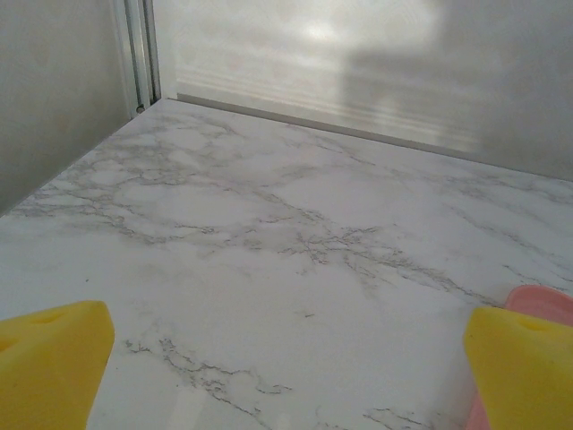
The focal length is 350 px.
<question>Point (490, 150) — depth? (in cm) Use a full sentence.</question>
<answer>The camera is separated from point (490, 150) by 45.6 centimetres.</answer>
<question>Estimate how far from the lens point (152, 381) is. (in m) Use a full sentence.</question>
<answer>The z-distance from the camera to point (152, 381) is 0.185 metres.</answer>
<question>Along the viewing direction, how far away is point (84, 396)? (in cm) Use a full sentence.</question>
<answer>The range from the camera to point (84, 396) is 8.5 centimetres.</answer>
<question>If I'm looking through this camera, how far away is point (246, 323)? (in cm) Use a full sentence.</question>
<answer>The camera sees point (246, 323) at a depth of 21.9 centimetres.</answer>
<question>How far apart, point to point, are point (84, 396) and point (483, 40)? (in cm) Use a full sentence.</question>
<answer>Point (84, 396) and point (483, 40) are 46.4 centimetres apart.</answer>
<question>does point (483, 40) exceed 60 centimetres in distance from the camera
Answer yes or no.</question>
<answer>No.</answer>
